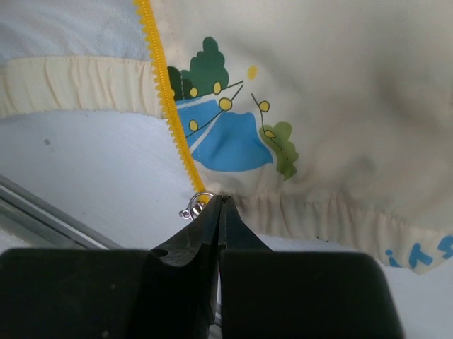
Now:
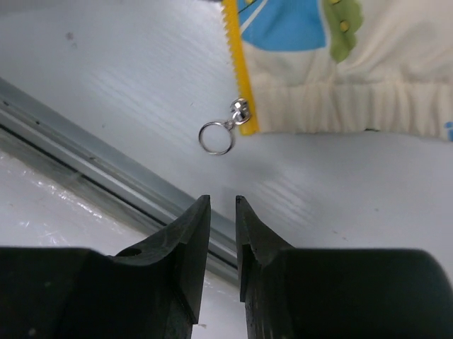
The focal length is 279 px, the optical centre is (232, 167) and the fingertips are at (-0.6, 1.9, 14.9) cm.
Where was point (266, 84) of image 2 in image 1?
[219, 191]
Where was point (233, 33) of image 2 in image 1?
[184, 151]
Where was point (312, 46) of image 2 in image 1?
[258, 165]
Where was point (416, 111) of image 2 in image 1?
[358, 234]
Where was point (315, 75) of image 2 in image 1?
[265, 186]
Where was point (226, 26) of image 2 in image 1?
[177, 145]
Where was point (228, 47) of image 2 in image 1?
[181, 161]
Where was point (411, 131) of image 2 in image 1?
[356, 248]
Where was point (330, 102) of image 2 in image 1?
[281, 212]
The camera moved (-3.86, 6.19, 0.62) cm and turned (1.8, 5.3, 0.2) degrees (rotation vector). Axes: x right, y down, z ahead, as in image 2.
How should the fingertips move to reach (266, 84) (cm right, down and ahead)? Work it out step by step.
Match in image 1: (219, 191)
Lens distortion: small
Corrected for the turn = (219, 191) rotated by (-1.8, -5.3, -0.2) degrees = (193, 200)
Disparity in y = 200 - 84 = 116 px
Pixels from centre = 200 - 167 = 33 px
Depth = (focal length * move down - pixels from centre * move ahead) / disparity = (279 * 6.19 - 33 * 0.62) / 116 = (1727.01 - 20.46) / 116 = 1706.55 / 116 = 14.7 cm
Right of the camera = (x - centre x) * depth / focal length = (266 - 232) * 14.7 / 279 = 1.8 cm
Down from the camera = (y - centre y) * depth / focal length = (84 - 167) * 14.7 / 279 = -4.4 cm
Offset = (right, down, depth) - fingertips = (1.8, -4.4, 14.7) - (-0.6, 1.9, 14.9) = (2.4, -6.3, -0.2) cm
Would closing now pinch that exact spot? no
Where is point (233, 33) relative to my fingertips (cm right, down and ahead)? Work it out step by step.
Match in image 1: (184, 151)
Lens distortion: small
Corrected for the turn = (184, 151) rotated by (-1.8, -5.3, -0.2) degrees = (157, 160)
Disparity in y = 160 - 33 = 127 px
Pixels from centre = 160 - 167 = -7 px
Depth = (focal length * move down - pixels from centre * move ahead) / disparity = (279 * 6.19 - (-7) * 0.62) / 127 = (1727.01 - (-4.34)) / 127 = 1731.35 / 127 = 13.6 cm
Right of the camera = (x - centre x) * depth / focal length = (233 - 232) * 13.6 / 279 = 0.0 cm
Down from the camera = (y - centre y) * depth / focal length = (33 - 167) * 13.6 / 279 = -6.5 cm
Offset = (right, down, depth) - fingertips = (0.0, -6.5, 13.6) - (-0.6, 1.9, 14.9) = (0.6, -8.4, -1.3) cm
Would closing now pinch that exact spot? no
